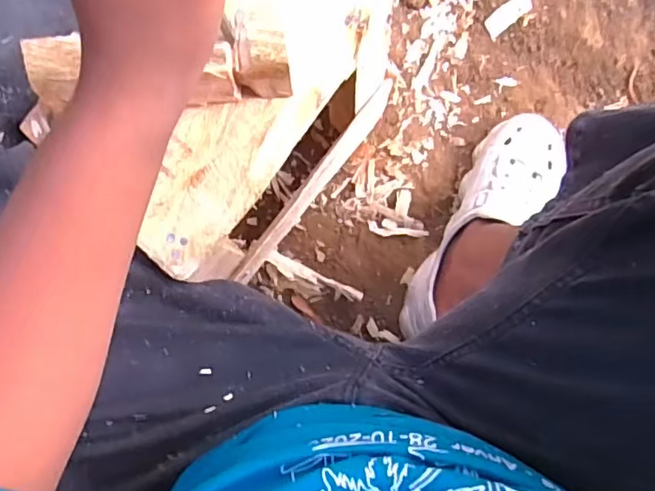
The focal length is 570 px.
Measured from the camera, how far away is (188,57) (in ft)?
0.784

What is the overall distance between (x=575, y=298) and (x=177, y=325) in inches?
10.72

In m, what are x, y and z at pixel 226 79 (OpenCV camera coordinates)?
(-0.068, -0.112, 0.380)

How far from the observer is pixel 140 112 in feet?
0.789

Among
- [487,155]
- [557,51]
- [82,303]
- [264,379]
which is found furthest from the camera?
[557,51]

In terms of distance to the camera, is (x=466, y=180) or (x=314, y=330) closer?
(x=314, y=330)

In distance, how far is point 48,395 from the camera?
264 mm

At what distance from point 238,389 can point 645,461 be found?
0.266 metres

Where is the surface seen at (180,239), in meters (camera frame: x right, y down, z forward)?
(-0.103, -0.005, 0.402)

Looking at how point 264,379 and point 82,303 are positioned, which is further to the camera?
point 264,379

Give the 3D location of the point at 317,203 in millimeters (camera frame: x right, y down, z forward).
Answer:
(-11, -48, 637)

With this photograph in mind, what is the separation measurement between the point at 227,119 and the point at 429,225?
303 millimetres

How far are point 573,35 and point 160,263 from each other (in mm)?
605

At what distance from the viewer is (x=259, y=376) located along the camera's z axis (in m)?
0.434

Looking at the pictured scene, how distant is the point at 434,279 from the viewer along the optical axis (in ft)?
1.874

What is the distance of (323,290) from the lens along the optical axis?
2.056 ft

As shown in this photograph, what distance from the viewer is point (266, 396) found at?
42.9cm

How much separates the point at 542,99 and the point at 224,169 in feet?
1.486

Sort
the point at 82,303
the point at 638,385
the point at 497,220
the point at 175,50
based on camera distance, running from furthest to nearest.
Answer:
1. the point at 497,220
2. the point at 638,385
3. the point at 82,303
4. the point at 175,50

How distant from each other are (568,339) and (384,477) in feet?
0.417

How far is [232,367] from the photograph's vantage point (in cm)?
43.1

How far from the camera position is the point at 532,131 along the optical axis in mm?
614

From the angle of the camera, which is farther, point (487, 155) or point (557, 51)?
point (557, 51)
